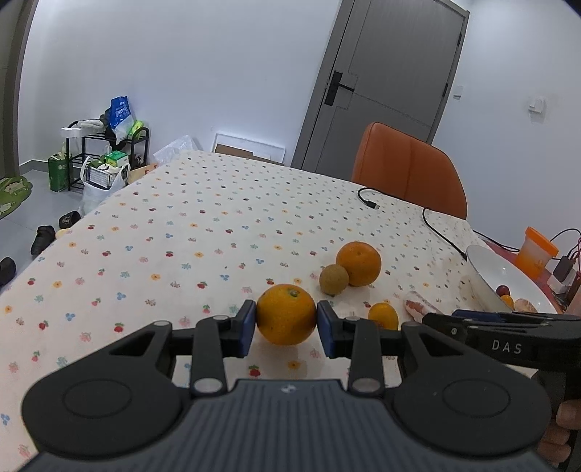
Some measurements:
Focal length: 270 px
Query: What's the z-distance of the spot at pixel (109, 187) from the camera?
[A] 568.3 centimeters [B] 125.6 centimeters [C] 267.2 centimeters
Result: B
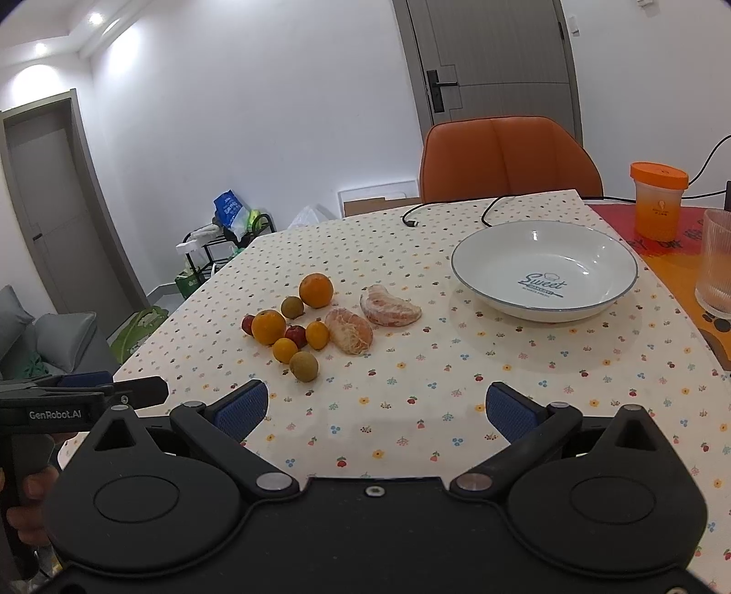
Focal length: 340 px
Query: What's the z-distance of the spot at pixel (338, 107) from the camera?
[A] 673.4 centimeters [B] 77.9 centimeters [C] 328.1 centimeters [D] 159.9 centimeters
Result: D
